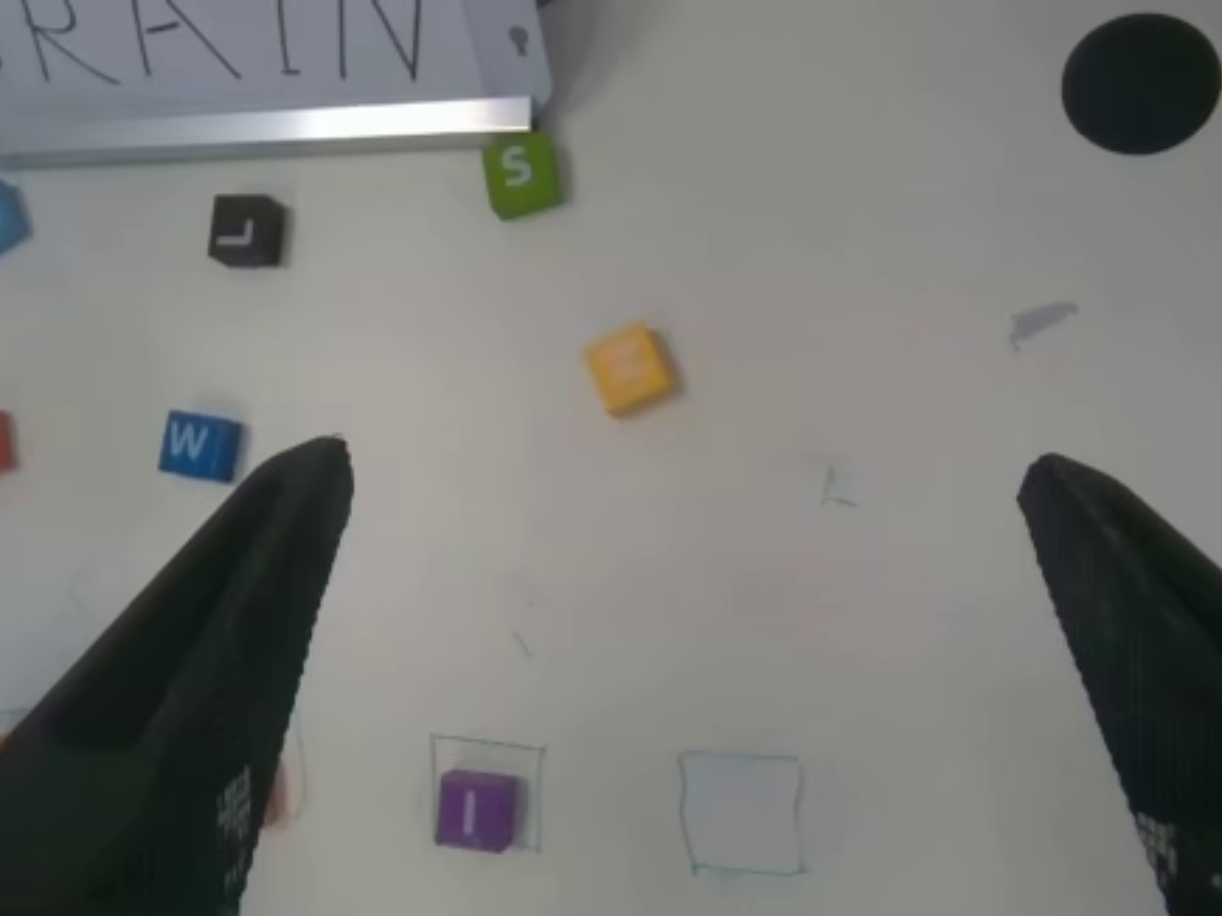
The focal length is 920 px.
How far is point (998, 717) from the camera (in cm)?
35.8
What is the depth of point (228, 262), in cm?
42.9
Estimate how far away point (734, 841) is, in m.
0.374
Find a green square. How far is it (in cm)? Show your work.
Position in the image: (518, 158)
Edge pixels: (514, 135), (528, 212)
Size in pixels = sqrt((528 - 514)**2 + (212 - 135)**2) = 78 px
True size ~ 3.4 cm
Distance from the camera = focal length * true size / size in pixels = 920 * 3.4 / 78 = 40.1 cm
